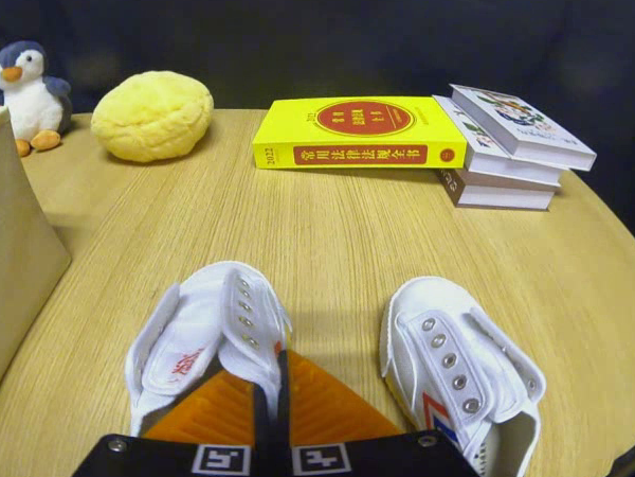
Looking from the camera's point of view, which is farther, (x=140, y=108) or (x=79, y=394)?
(x=140, y=108)

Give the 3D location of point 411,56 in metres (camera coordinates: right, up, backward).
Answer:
(0.200, 0.402, -0.582)

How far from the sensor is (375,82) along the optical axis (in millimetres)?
624

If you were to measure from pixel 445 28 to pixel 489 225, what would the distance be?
0.48m

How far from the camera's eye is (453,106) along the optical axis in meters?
0.51

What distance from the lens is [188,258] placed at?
11.56 inches

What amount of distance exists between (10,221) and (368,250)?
0.31 metres

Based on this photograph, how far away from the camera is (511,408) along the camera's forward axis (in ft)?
0.44

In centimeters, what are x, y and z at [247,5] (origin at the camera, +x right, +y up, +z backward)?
(-11.8, 50.7, -51.1)

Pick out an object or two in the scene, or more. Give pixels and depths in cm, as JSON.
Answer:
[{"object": "yellow hardcover book", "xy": [359, 133], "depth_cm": 40.6}]

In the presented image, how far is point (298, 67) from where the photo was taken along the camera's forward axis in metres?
0.61

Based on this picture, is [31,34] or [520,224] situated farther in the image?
[31,34]

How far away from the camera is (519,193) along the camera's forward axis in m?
0.40

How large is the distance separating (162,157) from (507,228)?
44.9cm

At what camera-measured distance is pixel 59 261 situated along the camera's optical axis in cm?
24.4

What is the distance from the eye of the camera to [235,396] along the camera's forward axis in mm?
109

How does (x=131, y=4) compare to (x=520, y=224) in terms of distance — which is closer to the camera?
(x=520, y=224)

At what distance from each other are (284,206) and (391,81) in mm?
445
